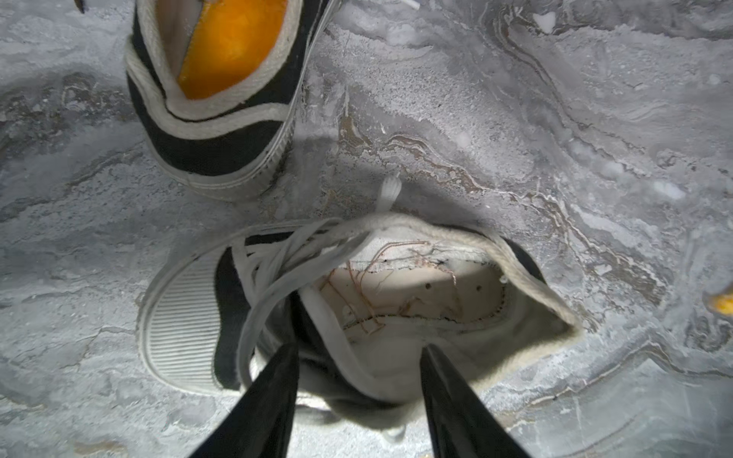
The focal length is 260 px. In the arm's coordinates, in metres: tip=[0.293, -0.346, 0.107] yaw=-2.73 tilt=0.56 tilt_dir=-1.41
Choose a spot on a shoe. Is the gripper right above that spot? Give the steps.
Shoe: pixel (372, 287)
Going straight down, the gripper lands at: (340, 299)
Offset right in the image ≈ 0.022 m
Offset up in the image ≈ 0.009 m
Image right, in the arm's axes = (cos(yaw), sin(yaw)) = (cos(-2.73), sin(-2.73)) = (-0.916, -0.400)
Image up, in the arm's axes = (-sin(yaw), cos(yaw)) = (0.400, -0.916)
Move = offset right · image right + offset up · image up = 0.022 · (-0.916, -0.400) + 0.009 · (0.400, -0.916) = (-0.017, -0.017) m
New position = tip + move = (0.293, -0.346) + (-0.017, -0.017) = (0.276, -0.363) m
Distance to move = √((-0.017)² + (-0.017)²) = 0.024 m
Lined up (within 0.02 m)? 0.024 ≥ 0.02, so no
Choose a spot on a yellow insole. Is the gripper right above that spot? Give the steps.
Yellow insole: pixel (238, 27)
Going straight down, the gripper lands at: (340, 299)
Offset right in the image ≈ -0.063 m
Offset up in the image ≈ 0.157 m
Image right, in the arm's axes = (cos(yaw), sin(yaw)) = (cos(-2.73), sin(-2.73)) = (-0.916, -0.400)
Image up, in the arm's axes = (-sin(yaw), cos(yaw)) = (0.400, -0.916)
Move = offset right · image right + offset up · image up = -0.063 · (-0.916, -0.400) + 0.157 · (0.400, -0.916) = (0.121, -0.119) m
New position = tip + move = (0.293, -0.346) + (0.121, -0.119) = (0.414, -0.465) m
Distance to move = √(0.121² + (-0.119)²) = 0.170 m
Lined up (within 0.02 m)? 0.170 ≥ 0.02, so no
